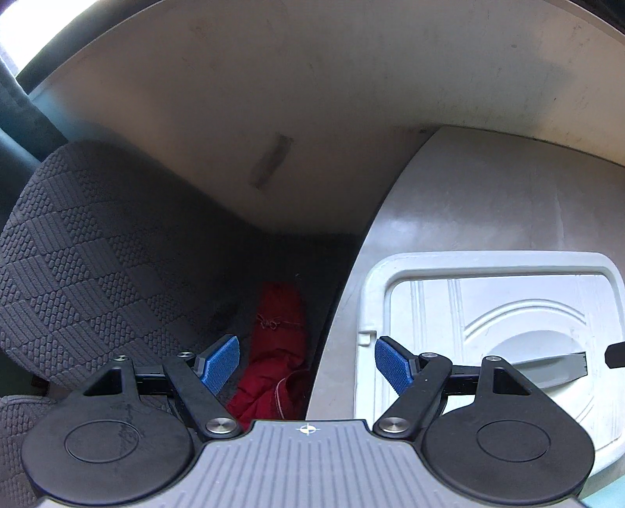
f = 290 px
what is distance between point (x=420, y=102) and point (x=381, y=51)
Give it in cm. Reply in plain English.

A string stretched from point (x=420, y=102) to point (x=381, y=51) would measure 9.1cm.

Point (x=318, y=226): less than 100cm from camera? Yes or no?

Yes.

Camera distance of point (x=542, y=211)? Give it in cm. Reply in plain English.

The camera sees point (x=542, y=211) at a depth of 26.9cm.

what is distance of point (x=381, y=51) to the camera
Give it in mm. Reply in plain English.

Along the camera's viewing axis, point (x=381, y=51) is 270mm out.

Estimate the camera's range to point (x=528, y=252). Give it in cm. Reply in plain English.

The distance from the camera to point (x=528, y=252) is 23.7cm.

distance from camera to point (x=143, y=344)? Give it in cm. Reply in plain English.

From the viewpoint of this photo, point (x=143, y=344) is 40.4cm away.

